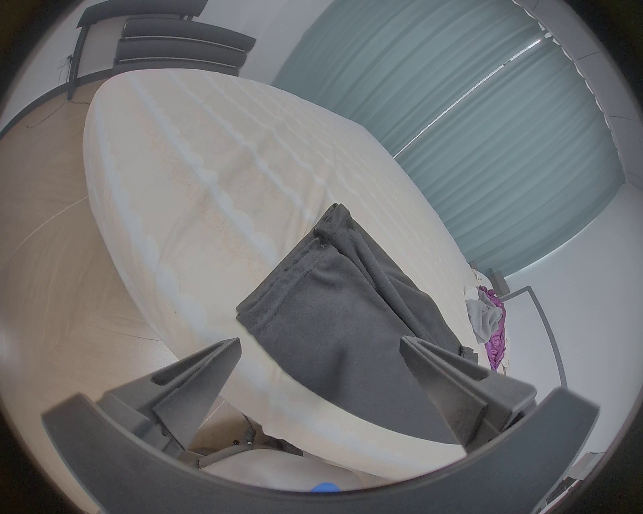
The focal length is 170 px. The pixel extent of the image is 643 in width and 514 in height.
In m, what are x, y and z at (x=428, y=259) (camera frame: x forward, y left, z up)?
(0.417, -0.287, -0.007)

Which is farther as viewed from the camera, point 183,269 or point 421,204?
point 421,204

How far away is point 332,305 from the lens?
0.488 ft

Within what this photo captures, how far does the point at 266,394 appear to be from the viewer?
9.7 cm

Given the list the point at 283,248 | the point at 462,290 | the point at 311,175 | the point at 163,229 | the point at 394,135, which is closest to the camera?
the point at 163,229

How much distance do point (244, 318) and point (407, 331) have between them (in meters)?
0.192

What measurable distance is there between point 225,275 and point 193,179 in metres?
0.095

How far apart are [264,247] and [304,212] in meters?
0.075

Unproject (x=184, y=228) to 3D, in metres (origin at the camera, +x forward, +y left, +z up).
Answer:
(0.107, 0.100, 0.021)

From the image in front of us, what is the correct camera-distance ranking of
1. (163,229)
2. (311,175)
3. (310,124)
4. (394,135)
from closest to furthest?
1. (163,229)
2. (311,175)
3. (310,124)
4. (394,135)

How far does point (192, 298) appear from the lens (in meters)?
0.097

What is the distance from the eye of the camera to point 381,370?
14.5 cm

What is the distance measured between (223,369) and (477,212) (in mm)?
1996

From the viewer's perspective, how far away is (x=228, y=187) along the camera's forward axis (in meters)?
0.146

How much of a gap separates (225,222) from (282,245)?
54 millimetres

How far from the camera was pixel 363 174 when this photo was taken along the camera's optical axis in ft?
1.326

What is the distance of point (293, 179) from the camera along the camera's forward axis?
213 millimetres

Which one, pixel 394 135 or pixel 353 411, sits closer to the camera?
pixel 353 411

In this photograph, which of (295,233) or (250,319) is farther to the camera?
(295,233)

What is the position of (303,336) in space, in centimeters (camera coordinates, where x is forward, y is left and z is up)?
(12.1, 1.3, -5.9)

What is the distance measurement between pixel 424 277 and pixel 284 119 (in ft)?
1.483

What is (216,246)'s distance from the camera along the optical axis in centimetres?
11.8

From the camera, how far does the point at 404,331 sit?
19.3 centimetres
